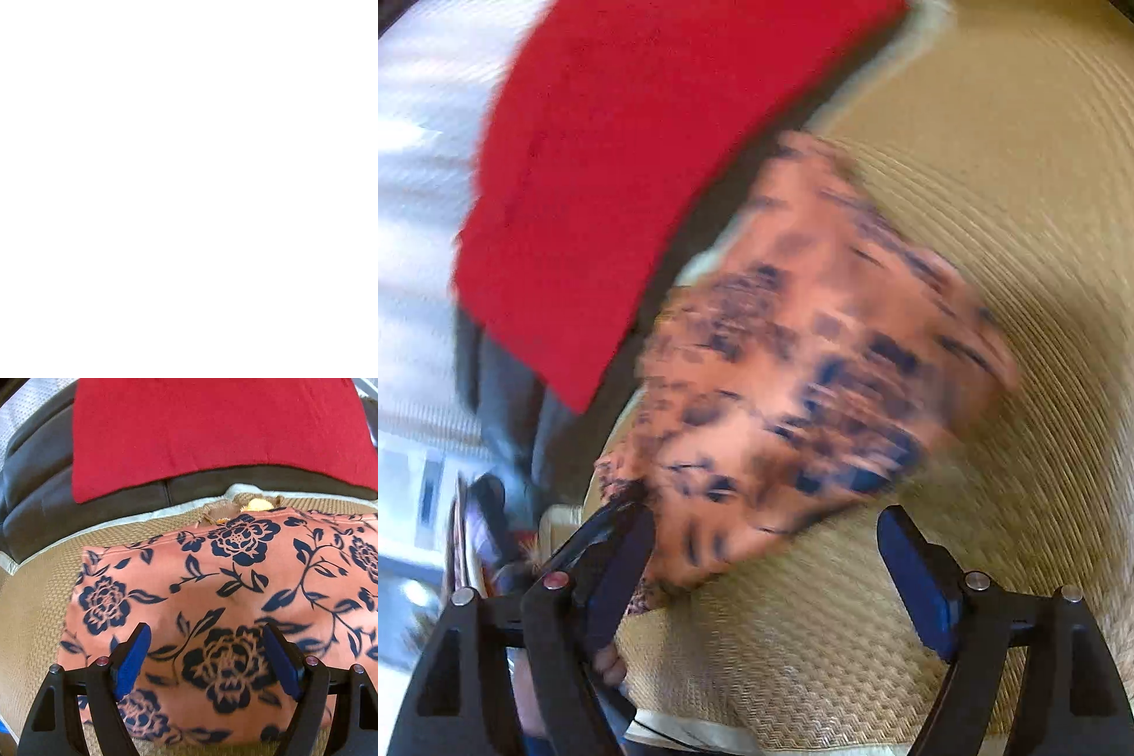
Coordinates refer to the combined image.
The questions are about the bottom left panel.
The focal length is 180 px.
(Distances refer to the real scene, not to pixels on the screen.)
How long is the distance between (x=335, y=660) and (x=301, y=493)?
13.43 inches

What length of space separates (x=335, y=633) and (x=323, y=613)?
0.019 meters

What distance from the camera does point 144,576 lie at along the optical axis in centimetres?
19.0

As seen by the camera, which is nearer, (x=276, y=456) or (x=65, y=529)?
(x=276, y=456)

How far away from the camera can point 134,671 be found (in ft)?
0.260

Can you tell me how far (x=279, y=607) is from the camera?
126 millimetres

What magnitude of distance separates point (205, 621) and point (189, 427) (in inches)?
14.38

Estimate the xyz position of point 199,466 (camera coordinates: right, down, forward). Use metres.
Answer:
(0.018, -0.203, 0.322)

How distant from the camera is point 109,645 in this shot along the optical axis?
149 millimetres

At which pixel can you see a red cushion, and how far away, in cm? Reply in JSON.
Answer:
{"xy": [220, 430], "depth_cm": 28.7}

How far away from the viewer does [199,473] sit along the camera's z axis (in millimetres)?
331

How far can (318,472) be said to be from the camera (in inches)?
11.43

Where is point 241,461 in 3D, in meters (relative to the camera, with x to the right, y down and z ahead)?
(0.100, -0.217, 0.308)

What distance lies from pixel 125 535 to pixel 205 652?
247mm

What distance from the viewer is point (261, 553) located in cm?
16.5

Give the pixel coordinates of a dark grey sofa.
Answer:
(46, 494)

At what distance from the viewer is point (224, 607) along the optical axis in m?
0.143

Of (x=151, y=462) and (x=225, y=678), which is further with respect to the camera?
(x=151, y=462)

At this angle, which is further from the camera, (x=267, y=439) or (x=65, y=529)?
(x=65, y=529)

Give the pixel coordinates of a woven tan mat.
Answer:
(25,610)
